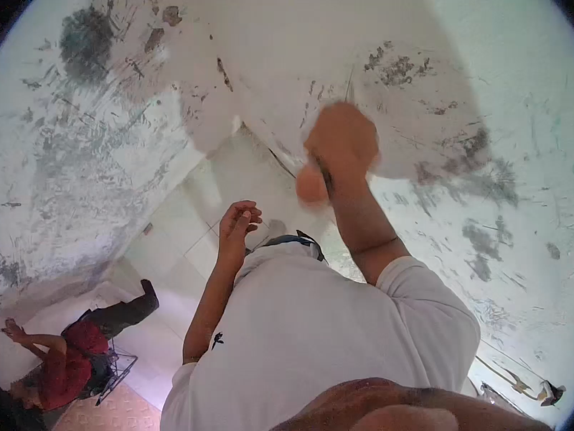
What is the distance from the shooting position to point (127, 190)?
854 millimetres

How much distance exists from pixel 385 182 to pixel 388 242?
0.159m

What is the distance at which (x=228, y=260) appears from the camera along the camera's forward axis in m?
0.397

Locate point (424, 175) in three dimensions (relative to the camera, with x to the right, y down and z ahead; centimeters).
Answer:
(23.3, -6.9, 32.0)

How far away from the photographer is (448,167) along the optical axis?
0.833 ft

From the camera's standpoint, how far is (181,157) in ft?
3.535

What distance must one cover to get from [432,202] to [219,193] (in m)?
1.265

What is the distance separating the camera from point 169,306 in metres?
1.381

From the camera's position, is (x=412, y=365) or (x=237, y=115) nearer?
(x=412, y=365)

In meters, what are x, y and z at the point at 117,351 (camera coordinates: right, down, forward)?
(-1.499, 1.178, 1.222)

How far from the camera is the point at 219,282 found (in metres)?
0.396

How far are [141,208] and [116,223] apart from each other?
0.658 feet

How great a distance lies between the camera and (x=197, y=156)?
4.124 ft

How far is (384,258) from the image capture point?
36.0 centimetres

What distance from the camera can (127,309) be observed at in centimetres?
127.0

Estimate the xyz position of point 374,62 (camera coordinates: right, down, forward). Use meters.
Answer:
(0.114, -0.202, 0.223)

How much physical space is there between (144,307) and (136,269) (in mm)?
301

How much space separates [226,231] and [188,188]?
1116 millimetres

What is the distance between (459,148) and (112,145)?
2.971ft
